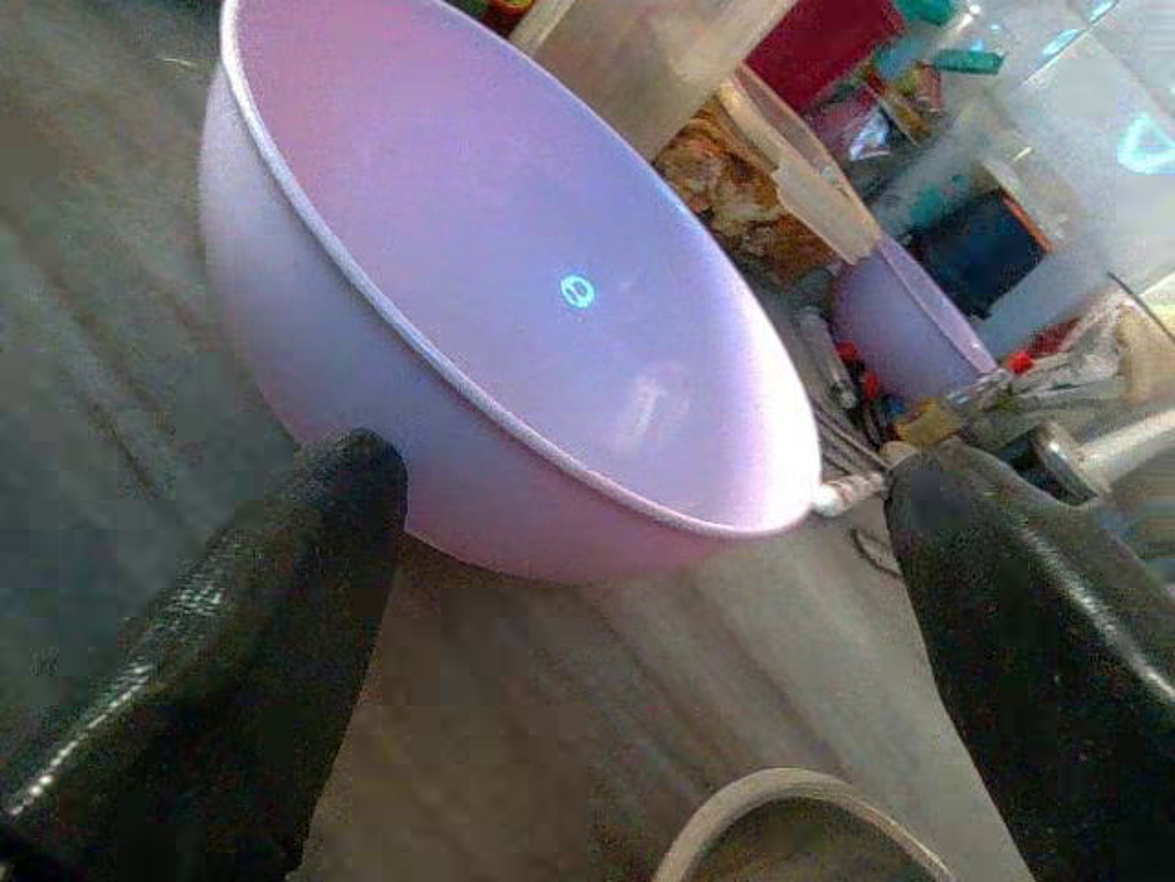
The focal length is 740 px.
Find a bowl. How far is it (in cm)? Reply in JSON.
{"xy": [454, 271], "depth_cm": 19.8}
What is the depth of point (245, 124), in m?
0.096
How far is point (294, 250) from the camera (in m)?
0.095
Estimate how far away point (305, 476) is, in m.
0.080
